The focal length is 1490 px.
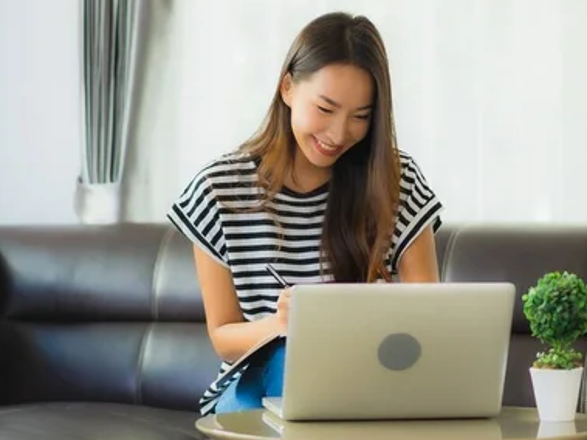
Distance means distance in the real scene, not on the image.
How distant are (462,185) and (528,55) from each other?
365mm

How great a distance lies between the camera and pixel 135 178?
4.13 m

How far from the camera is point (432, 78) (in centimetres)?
374

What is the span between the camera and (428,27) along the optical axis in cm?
375

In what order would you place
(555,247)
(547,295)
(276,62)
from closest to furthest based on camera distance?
1. (547,295)
2. (555,247)
3. (276,62)

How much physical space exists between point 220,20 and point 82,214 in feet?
2.23

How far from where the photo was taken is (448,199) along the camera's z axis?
12.3 feet

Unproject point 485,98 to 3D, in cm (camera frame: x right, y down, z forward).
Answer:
(48, -30, 370)

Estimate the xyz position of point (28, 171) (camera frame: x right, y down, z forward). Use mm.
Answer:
(-768, -142, 4323)

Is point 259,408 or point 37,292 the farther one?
point 37,292

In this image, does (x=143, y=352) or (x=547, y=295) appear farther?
(x=143, y=352)

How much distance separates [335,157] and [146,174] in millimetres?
1649

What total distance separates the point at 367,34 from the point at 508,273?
89cm

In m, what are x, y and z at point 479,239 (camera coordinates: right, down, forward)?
(0.41, 0.04, 3.30)

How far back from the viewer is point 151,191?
4.11 m

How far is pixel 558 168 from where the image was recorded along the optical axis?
3621 mm

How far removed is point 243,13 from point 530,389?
4.59 ft

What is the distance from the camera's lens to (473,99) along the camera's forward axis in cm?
371

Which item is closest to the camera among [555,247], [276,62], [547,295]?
[547,295]

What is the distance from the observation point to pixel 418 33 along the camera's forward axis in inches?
148

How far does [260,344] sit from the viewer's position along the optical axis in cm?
226

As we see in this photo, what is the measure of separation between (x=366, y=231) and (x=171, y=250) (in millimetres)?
1081
